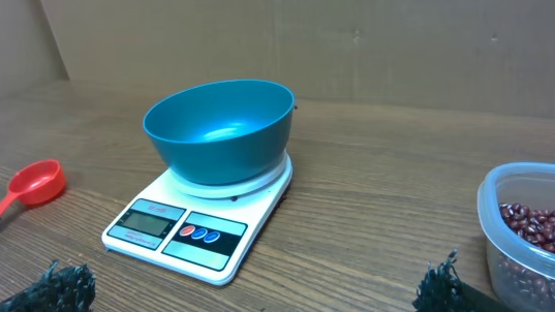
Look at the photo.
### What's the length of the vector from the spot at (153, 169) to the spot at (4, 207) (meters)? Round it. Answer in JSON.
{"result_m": 0.18}

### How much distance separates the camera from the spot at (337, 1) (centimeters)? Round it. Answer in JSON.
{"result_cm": 55}

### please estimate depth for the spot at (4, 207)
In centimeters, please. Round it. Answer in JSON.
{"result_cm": 38}

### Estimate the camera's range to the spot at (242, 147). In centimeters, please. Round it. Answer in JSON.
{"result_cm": 32}

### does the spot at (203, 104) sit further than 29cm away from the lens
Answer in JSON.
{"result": true}

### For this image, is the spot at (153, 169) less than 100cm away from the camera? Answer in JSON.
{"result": true}

